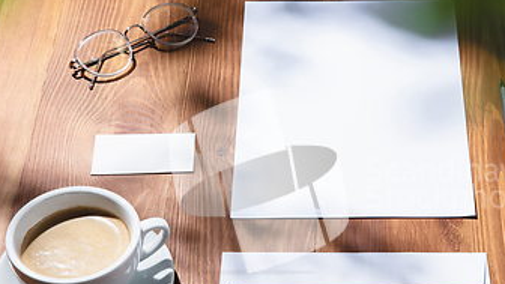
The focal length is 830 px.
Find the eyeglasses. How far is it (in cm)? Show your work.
Location: (122, 48)
Edge pixels: (72, 69), (196, 17)
Size in the image = √((196 − 72)² + (69 − 17)²) = 134 px
Actual size ≈ 13.1 cm
Distance from the camera = focal length × actual size / size in the image = 830 × 13.1 / 134 = 81.1 cm
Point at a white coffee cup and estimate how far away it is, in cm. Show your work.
Location: (98, 280)
Edge pixels: (11, 263), (169, 233)
Size in the image = √((169 − 11)² + (263 − 233)²) = 161 px
Actual size ≈ 12.0 cm
Distance from the camera = focal length × actual size / size in the image = 830 × 12.0 / 161 = 61.9 cm
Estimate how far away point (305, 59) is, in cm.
80.7
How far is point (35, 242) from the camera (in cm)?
63.0
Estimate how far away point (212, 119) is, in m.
0.77
